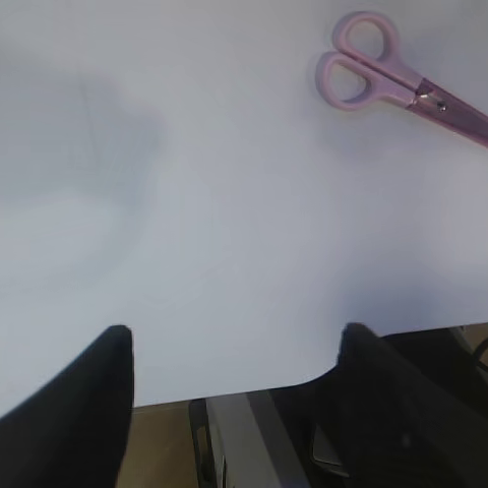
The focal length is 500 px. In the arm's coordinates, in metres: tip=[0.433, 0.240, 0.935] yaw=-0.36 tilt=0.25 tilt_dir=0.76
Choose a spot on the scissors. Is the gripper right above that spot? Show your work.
Scissors: at (391, 81)
Spot straight below the gripper: (199, 246)
Error right in the image ~ 0.107 m
Error up in the image ~ 0.094 m
Image right, in the arm's axes = (cos(yaw), sin(yaw)) = (cos(-0.36), sin(-0.36)) = (0.936, -0.352)
Image up, in the arm's axes = (-sin(yaw), cos(yaw)) = (0.352, 0.936)
Move = error right * image right + error up * image up = 0.107 * (0.936, -0.352) + 0.094 * (0.352, 0.936) = (0.133, 0.050) m
Target = tip + move = (0.433, 0.240) + (0.133, 0.050) = (0.566, 0.290) m
Distance to move = sqrt(0.133**2 + 0.050**2) = 0.142 m
Lined up (within 0.02 m)? 0.142 >= 0.02, so no
